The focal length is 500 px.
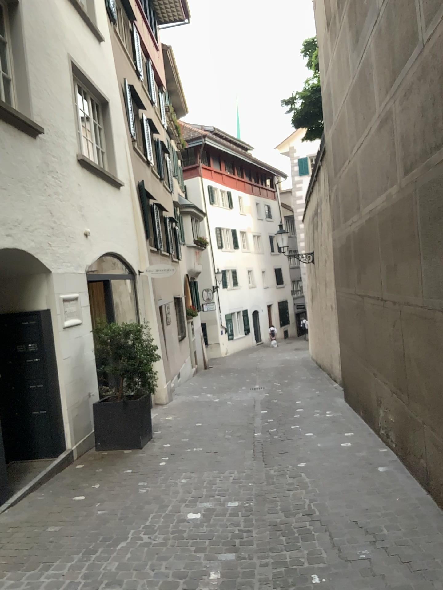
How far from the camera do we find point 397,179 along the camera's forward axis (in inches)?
149

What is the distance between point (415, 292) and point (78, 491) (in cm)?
350

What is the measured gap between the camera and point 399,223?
382 centimetres

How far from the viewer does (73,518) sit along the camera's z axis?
399cm

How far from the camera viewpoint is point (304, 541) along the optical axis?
3281 millimetres

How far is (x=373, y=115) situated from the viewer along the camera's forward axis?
14.5 feet

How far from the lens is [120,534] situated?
11.9ft

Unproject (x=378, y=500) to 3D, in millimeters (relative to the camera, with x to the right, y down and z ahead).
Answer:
(1184, 1572, 3768)

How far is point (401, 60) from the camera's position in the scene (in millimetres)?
3605

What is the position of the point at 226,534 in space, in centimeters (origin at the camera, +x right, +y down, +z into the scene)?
(3, 171, 350)

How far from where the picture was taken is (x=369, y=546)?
311 centimetres

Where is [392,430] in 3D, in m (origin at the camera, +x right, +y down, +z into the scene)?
(1.60, 1.30, 4.67)

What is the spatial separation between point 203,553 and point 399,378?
2.19 m

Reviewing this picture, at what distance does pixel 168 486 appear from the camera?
182 inches
